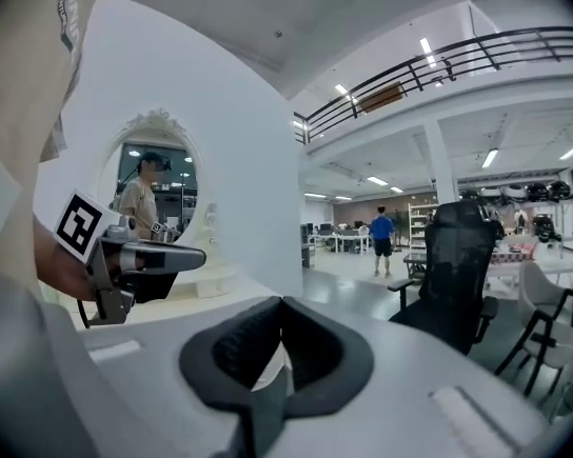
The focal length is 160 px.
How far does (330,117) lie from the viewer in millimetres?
3002

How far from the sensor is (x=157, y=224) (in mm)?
608

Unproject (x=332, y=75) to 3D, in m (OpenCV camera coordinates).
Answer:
(1.256, -4.069, 3.088)

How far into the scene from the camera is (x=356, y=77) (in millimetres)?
3003

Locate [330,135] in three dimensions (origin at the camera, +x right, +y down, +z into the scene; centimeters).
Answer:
(87.3, -183.8, 278.5)

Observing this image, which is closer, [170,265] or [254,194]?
[170,265]

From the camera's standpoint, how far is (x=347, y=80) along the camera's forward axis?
125.04 inches

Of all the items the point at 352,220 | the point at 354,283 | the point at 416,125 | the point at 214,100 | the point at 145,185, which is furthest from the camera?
the point at 352,220

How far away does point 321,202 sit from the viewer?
15.837ft

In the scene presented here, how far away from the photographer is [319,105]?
4.142m

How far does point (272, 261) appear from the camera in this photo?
0.998m

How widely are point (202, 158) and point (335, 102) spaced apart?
343.0 centimetres

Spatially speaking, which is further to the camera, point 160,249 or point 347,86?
point 347,86

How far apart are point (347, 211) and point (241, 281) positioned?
5.103m

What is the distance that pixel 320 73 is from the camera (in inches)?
111.88

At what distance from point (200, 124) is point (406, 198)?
6.193 metres

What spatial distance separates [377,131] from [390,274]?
2828 mm

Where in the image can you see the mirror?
(154, 186)
